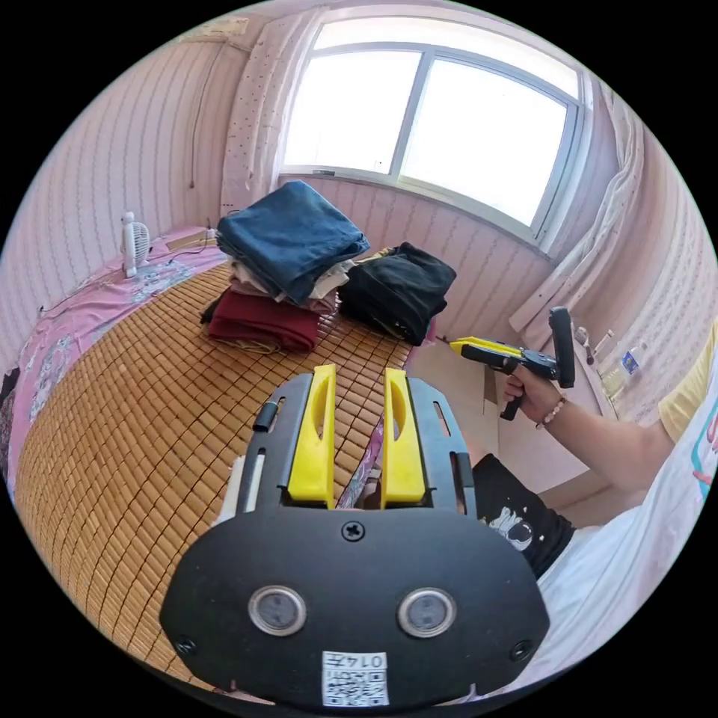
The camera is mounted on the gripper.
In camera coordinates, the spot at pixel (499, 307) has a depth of 134.3 cm.
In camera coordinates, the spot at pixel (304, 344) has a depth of 50.9 cm.
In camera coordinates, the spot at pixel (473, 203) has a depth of 107.2 cm.
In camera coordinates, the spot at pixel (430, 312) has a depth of 61.9 cm.
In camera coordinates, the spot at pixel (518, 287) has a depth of 118.4 cm.
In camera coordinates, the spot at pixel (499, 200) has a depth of 100.2 cm.
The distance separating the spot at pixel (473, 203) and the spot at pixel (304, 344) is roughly 152.4 cm.
